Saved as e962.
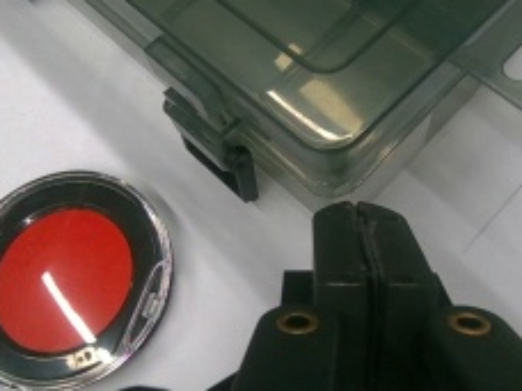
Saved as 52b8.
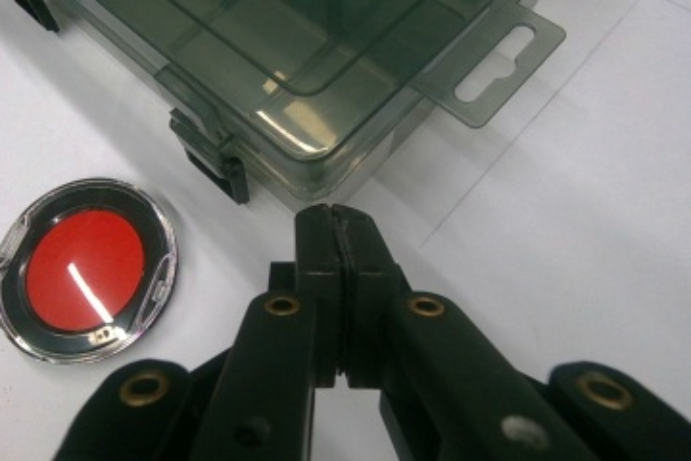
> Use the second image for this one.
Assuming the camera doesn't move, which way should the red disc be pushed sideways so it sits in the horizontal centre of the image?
right
